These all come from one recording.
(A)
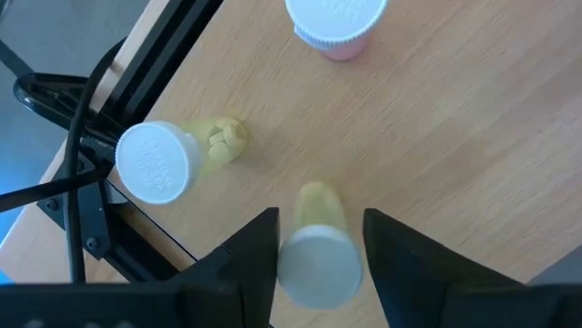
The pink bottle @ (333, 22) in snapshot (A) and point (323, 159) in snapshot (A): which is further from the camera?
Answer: Point (323, 159) in snapshot (A), I'd say.
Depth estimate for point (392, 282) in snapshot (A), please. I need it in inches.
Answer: I'd estimate 3.1 in.
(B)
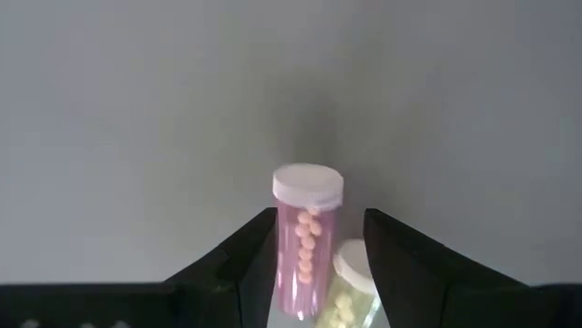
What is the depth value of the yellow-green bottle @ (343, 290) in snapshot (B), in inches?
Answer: About 5.0 in from the camera.
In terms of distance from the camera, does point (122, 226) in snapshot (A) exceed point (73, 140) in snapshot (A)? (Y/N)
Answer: Y
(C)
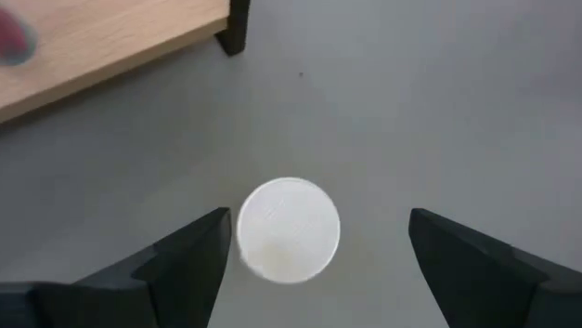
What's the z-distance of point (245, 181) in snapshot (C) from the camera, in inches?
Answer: About 7.7 in from the camera.
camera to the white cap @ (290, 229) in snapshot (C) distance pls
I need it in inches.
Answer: The white cap @ (290, 229) in snapshot (C) sits about 5.3 in away.
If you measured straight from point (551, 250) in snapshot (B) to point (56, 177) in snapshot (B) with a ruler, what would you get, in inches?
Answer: 9.1 in
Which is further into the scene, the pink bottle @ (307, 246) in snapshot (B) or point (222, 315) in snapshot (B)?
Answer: The pink bottle @ (307, 246) in snapshot (B), I'd say.
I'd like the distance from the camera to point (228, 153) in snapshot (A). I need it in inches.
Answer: The camera is 5.5 in from point (228, 153) in snapshot (A).
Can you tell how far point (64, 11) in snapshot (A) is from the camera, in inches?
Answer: Roughly 43.6 in from the viewpoint.
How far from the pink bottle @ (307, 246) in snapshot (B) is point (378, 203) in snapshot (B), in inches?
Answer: Somewhere around 1.5 in.
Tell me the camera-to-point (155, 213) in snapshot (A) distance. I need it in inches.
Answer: I'd say 6.9 in.
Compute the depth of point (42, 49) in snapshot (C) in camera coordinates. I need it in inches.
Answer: Its depth is about 5.3 in.
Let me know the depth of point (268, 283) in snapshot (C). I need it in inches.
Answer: That's 7.6 in.
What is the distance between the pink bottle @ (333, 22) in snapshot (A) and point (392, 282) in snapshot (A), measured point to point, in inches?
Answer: About 2.7 in, straight-line.
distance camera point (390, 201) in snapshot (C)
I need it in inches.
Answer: Roughly 8.5 in from the viewpoint.
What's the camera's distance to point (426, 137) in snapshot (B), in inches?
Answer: The camera is 4.8 in from point (426, 137) in snapshot (B).
